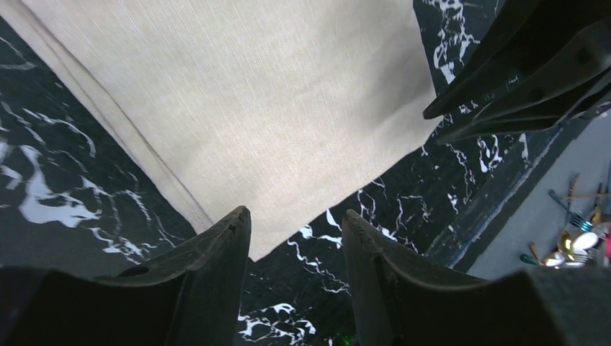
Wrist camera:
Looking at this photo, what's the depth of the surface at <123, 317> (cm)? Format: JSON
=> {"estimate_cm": 4.9}
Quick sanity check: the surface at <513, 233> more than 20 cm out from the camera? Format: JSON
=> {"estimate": true}
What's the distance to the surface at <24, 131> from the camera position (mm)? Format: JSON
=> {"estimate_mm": 174}
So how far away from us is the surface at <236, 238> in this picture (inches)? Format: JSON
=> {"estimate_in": 4.6}
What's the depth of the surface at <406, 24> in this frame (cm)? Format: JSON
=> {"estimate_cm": 27.3}
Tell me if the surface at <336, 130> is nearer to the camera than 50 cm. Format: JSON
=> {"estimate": true}
